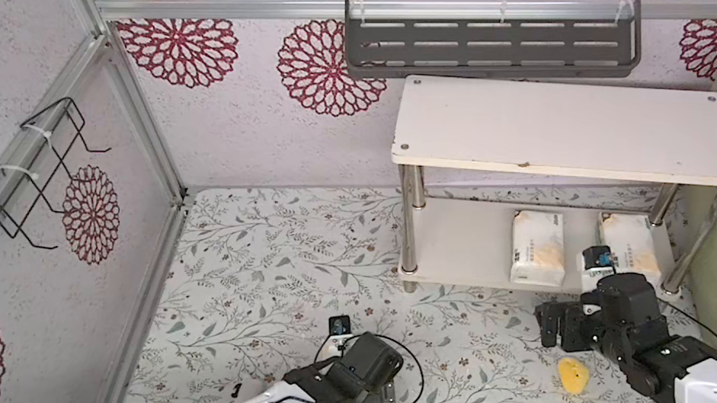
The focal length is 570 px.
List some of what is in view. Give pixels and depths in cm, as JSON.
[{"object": "small yellow object", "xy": [574, 375], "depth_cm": 93.4}]
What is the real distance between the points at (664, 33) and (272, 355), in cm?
90.5
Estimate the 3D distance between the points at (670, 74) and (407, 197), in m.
0.599
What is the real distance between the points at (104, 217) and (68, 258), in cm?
11.7
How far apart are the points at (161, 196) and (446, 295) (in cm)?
67.1
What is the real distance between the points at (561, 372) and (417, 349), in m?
0.248
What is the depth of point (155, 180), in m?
1.217
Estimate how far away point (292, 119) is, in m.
1.148
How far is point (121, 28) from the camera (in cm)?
99.2
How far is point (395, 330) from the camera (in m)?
1.025
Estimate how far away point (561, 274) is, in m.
0.959
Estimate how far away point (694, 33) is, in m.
1.020
